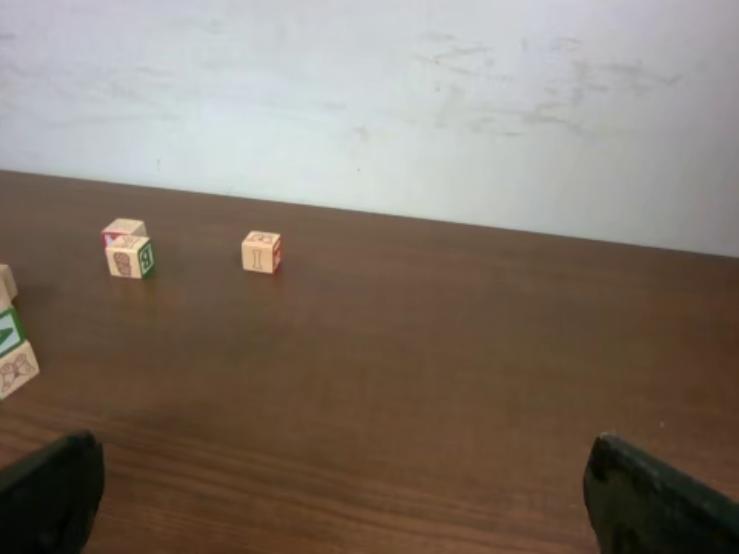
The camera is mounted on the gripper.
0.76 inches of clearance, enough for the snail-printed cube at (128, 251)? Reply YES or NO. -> NO
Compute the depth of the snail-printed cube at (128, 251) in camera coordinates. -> 45.2 centimeters, roughly.
